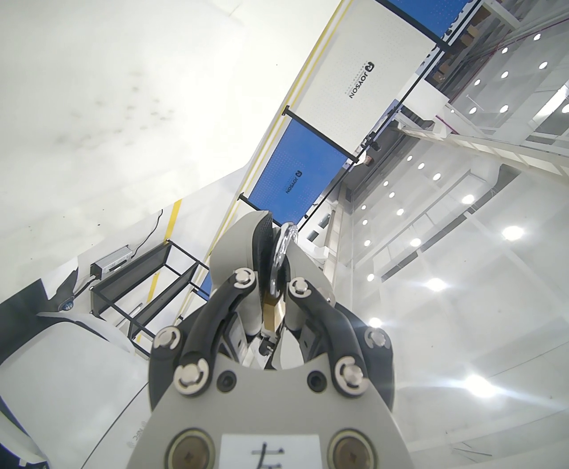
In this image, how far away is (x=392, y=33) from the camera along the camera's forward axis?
7.633 ft

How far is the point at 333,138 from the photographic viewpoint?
10.013 feet

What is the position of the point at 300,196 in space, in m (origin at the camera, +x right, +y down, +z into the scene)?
(0.397, -0.622, 3.479)

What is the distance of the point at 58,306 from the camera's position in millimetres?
738

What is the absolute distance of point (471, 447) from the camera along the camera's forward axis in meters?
3.23

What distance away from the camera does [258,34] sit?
0.28 metres

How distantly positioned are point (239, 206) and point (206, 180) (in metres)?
3.53

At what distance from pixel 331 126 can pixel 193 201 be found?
2179 millimetres

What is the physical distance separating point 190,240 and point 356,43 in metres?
3.30

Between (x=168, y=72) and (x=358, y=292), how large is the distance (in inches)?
251.67

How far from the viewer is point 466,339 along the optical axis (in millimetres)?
3835

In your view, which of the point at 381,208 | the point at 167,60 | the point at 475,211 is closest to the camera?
the point at 167,60

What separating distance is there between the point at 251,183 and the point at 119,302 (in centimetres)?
249.9

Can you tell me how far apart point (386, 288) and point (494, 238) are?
2.53m

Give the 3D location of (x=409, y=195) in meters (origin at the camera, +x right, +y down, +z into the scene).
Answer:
(4.041, -1.212, 6.352)

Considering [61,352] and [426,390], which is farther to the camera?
[426,390]

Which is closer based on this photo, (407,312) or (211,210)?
(211,210)

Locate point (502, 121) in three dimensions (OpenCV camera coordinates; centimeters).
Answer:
(506.5, -255.2, 430.6)

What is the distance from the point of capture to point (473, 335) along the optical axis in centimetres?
377.4

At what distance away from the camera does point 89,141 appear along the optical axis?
176 mm

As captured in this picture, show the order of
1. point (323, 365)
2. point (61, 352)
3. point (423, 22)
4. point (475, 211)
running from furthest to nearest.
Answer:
point (475, 211), point (423, 22), point (61, 352), point (323, 365)

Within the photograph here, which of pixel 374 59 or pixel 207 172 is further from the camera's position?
pixel 374 59

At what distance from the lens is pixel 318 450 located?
50 millimetres
